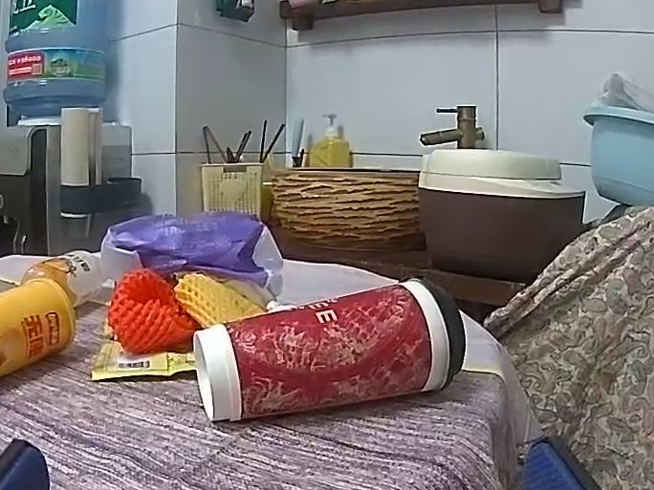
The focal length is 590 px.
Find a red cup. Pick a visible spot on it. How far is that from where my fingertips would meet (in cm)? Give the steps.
Where the fingertips would meet: at (289, 437), depth ≈ 12.9 cm
Red cup: at (386, 340), depth ≈ 38.8 cm
Ahead = object depth - fingertip depth = 38.8 - 12.9 = 25.9 cm
Right of the fingertips ≈ 6.7 cm
Down from the fingertips ≈ 0.7 cm
Total distance = √(ahead² + right² + down²) = √(25.9² + 6.7² + 0.7²) = 26.8 cm
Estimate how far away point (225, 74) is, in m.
1.375
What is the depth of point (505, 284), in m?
0.821
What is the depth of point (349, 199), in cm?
102.1
